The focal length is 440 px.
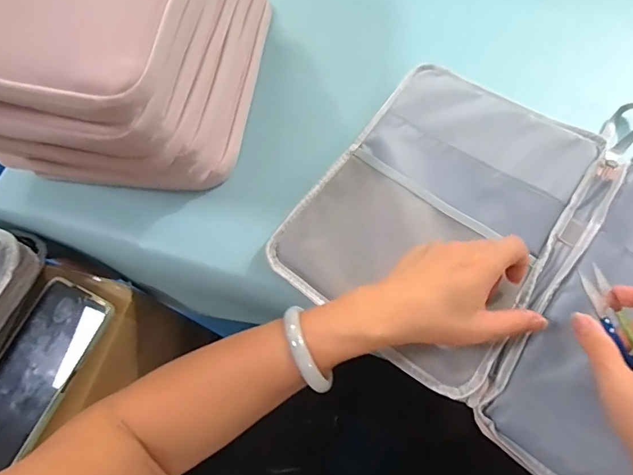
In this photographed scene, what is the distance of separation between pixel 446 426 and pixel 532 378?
0.287 m

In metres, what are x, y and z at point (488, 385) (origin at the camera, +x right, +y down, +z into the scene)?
(0.144, 0.122, 0.361)

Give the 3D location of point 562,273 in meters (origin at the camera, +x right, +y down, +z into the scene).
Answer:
(0.214, 0.031, 0.368)

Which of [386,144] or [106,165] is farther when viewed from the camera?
[386,144]

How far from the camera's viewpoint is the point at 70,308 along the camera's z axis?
16.75 inches

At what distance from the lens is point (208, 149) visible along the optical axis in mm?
419

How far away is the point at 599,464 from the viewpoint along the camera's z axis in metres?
0.323

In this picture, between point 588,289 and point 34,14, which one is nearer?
point 588,289

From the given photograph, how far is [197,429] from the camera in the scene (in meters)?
0.310

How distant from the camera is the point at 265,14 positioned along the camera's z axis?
20.29 inches

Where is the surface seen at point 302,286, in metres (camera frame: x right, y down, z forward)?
(-0.011, 0.043, 0.393)

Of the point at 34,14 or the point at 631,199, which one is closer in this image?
the point at 631,199

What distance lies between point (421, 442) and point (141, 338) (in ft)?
1.269

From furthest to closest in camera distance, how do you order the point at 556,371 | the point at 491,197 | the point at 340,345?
1. the point at 491,197
2. the point at 556,371
3. the point at 340,345

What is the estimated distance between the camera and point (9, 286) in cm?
42.1

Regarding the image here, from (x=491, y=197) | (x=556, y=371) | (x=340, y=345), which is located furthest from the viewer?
(x=491, y=197)

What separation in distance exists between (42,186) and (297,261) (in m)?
0.300

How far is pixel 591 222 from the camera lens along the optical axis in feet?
1.225

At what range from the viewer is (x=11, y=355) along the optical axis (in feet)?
1.382

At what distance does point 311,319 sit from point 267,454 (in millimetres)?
317

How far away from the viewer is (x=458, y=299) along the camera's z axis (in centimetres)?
31.7

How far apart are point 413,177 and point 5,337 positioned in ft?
1.355

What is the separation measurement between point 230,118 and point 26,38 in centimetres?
21.3
